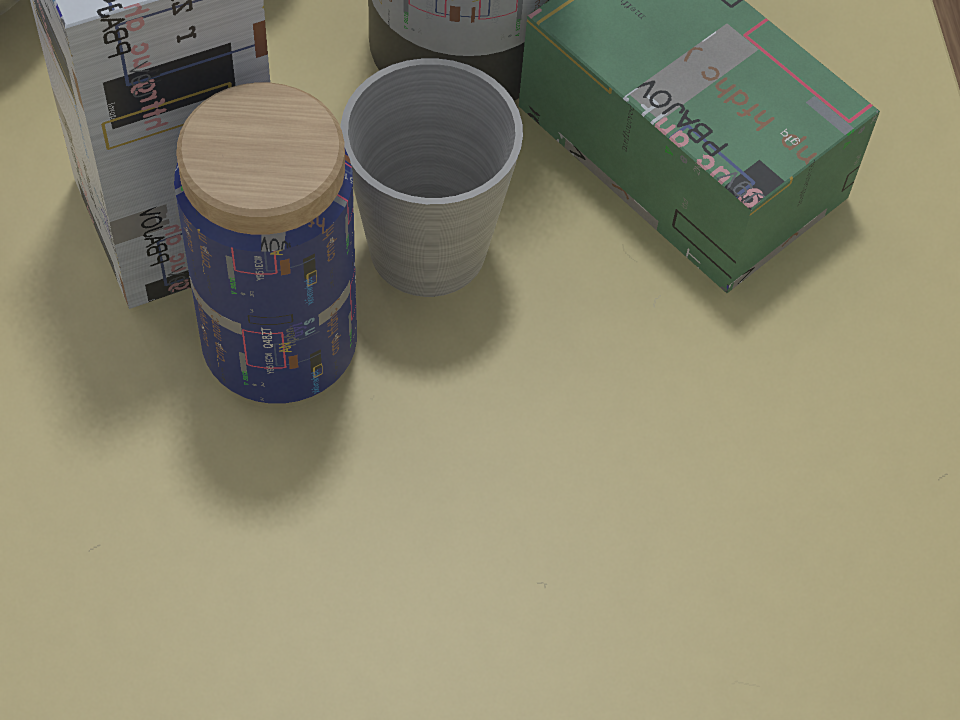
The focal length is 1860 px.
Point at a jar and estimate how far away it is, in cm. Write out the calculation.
Pixel: (269, 240)
Opposite edges: (186, 256), (353, 228)
Apparent span = sqrt((353 - 186)**2 + (256 - 228)**2) = 169 px
True span ~ 6.4 cm
Depth = focal length * true span / apparent span = 1860 * 6.4 / 169 = 70.4 cm
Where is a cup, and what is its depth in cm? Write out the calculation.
Pixel: (430, 155)
Opposite edges: (418, 59), (464, 285)
Apparent span = sqrt((464 - 418)**2 + (285 - 59)**2) = 231 px
True span ~ 10.0 cm
Depth = focal length * true span / apparent span = 1860 * 10.0 / 231 = 80.5 cm
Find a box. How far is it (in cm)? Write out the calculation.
Pixel: (697, 121)
Opposite edges: (612, 190), (766, 18)
Apparent span = sqrt((766 - 612)**2 + (190 - 18)**2) = 231 px
True span ~ 10.0 cm
Depth = focal length * true span / apparent span = 1860 * 10.0 / 231 = 80.5 cm
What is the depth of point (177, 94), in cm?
68.9
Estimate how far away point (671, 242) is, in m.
0.819
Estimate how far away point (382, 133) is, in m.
0.778
